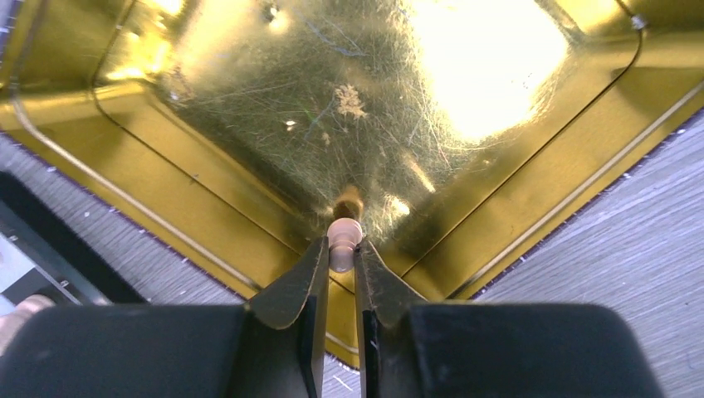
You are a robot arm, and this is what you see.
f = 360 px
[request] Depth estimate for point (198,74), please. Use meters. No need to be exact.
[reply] roughly 0.15 m
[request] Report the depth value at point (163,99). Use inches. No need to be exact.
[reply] roughly 6 in
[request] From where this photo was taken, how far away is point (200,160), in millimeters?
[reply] roughly 166 mm
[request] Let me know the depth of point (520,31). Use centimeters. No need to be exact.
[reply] roughly 14 cm
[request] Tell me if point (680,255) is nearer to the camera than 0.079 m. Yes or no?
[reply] no
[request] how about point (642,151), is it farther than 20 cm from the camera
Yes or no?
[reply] no
